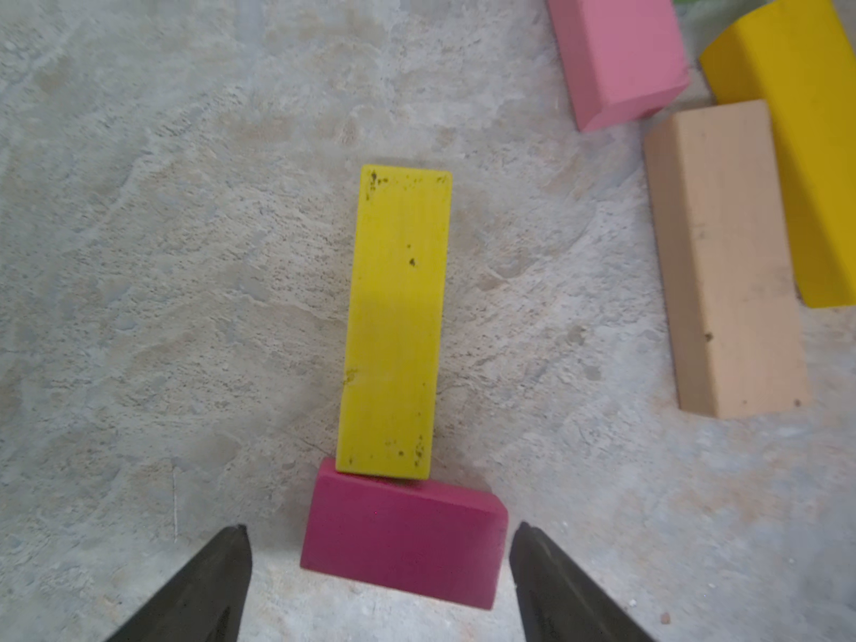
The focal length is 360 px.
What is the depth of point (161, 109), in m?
0.119
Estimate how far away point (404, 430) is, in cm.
10.4
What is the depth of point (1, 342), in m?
0.118
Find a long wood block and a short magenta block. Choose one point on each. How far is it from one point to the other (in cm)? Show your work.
Long wood block: pixel (712, 170), depth ≈ 10.7 cm
Short magenta block: pixel (409, 536), depth ≈ 10.0 cm
Gap in the image plane ≈ 13.4 cm
Depth gap = 10.7 - 10.0 = 0.7 cm
Total distance = sqrt(gap in the image plane^2 + depth gap^2) = sqrt(13.4^2 + 0.7^2) = 13.4 cm
